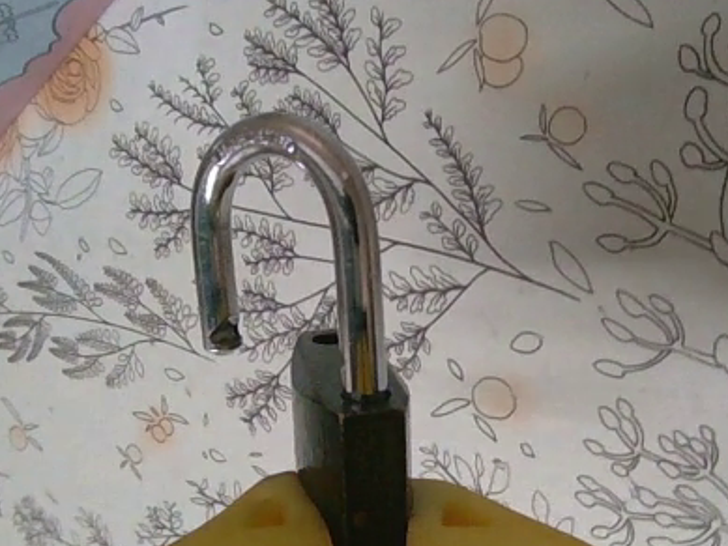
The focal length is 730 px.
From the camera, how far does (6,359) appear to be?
22.6cm

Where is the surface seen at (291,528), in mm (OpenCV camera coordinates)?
(-8, 27, 79)

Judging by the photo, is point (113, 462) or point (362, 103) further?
point (113, 462)

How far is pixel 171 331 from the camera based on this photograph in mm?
189

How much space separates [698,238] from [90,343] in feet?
0.52

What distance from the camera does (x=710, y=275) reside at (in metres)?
0.12

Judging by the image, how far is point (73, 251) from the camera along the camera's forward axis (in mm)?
203

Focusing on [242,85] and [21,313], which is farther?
[21,313]

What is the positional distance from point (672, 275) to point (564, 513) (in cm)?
5.1

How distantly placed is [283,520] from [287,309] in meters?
0.09

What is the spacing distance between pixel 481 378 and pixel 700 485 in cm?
4.3

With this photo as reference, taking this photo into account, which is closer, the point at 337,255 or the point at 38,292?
the point at 337,255

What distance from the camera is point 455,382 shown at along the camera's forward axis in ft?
0.49

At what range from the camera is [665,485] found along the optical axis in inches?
5.24

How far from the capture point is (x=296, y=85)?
0.16 metres

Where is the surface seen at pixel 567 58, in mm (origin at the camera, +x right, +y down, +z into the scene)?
(36, -38, 129)

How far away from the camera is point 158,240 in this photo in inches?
7.32

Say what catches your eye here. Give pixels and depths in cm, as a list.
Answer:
- shackle (287, 217): 16.5 cm
- padlock (356, 451): 8.0 cm
